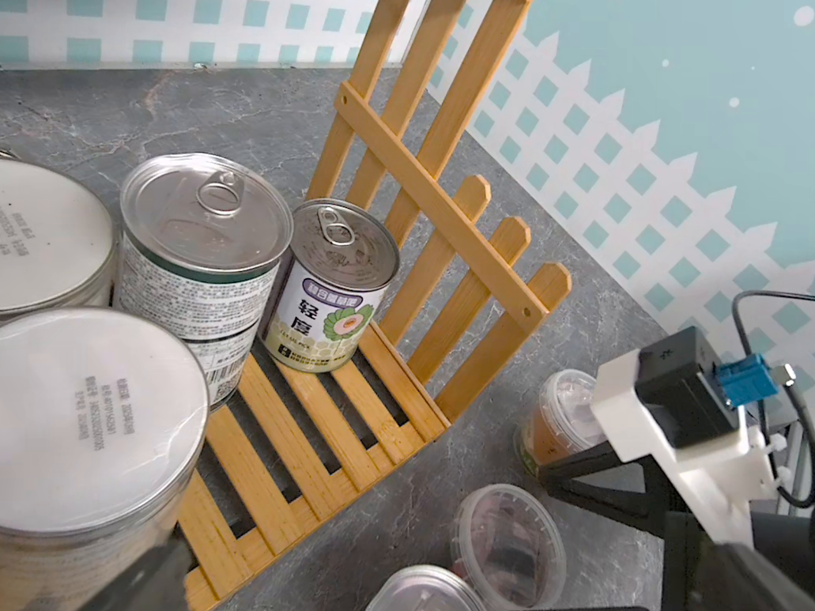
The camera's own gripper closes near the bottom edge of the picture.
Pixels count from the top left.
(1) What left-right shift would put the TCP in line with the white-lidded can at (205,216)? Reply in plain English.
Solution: Laterally, the white-lidded can at (205,216) lies away from the gripper tips by 0.108 m left.
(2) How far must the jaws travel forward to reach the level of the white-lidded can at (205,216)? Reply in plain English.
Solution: The along-axis distance from the fingertips to the white-lidded can at (205,216) works out to 0.172 m.
